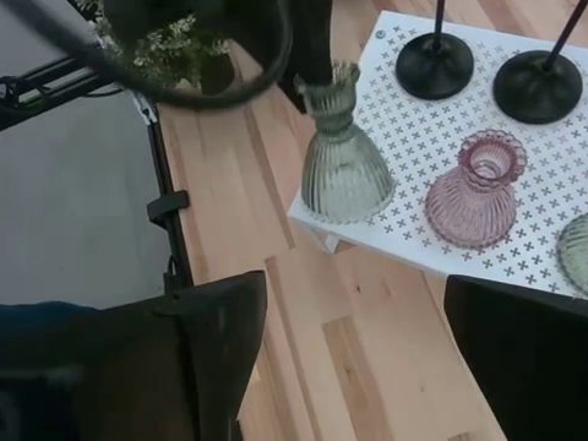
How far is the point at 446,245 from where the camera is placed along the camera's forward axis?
0.309 meters

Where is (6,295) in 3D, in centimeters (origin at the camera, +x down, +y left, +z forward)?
(30.9, 117.2, 169.2)

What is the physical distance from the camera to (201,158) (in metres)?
0.584

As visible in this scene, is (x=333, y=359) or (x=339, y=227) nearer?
(x=339, y=227)

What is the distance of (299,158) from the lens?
21.37 inches

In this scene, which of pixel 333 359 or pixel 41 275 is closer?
pixel 333 359

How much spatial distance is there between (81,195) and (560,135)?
182.2 cm

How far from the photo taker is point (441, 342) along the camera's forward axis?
427 millimetres

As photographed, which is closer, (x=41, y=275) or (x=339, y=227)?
(x=339, y=227)

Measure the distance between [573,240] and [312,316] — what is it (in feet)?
0.943

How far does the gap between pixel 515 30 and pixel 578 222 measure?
1.209 ft

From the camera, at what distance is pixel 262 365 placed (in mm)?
471

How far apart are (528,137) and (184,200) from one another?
1.397 feet

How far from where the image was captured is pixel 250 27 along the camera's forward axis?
21.3 cm

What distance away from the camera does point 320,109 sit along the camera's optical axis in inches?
9.07

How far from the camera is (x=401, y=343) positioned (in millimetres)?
437

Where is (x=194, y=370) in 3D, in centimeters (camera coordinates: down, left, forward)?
(2.5, 1.7, 6.8)

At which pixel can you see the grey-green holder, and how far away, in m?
(343,157), 0.253 m
